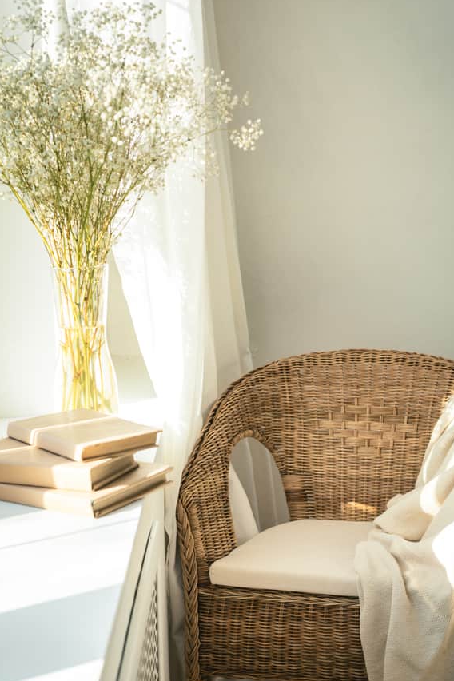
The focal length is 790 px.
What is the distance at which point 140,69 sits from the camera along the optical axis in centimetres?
138

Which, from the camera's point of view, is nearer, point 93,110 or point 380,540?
point 93,110

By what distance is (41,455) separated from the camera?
1241 millimetres

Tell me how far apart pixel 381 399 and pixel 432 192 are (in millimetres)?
766

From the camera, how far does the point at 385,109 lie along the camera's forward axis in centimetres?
241

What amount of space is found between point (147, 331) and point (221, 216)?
1.73ft

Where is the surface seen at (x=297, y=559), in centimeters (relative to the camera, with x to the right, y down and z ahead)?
(15, 46, 167)

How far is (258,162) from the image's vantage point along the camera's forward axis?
2.45 metres

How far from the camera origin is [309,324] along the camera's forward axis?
2.52 m

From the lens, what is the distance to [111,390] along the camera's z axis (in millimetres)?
1515

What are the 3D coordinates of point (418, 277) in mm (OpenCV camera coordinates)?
(606, -199, 2488)

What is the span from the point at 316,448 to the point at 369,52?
122cm

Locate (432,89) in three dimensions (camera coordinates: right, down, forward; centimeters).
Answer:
(63, -76, 239)

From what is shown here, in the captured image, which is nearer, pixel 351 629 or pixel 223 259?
pixel 351 629

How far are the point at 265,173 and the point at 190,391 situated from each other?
3.16ft

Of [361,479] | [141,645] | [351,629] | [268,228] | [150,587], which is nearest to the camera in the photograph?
[141,645]

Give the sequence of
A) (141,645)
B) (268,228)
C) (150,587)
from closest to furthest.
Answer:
(141,645) < (150,587) < (268,228)

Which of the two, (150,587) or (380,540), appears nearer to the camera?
(150,587)

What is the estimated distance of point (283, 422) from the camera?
2071mm

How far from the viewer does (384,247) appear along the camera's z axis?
248 cm

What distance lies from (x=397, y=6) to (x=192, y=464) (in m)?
1.54

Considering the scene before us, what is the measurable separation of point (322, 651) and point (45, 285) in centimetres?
100

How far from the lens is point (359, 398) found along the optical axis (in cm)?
207
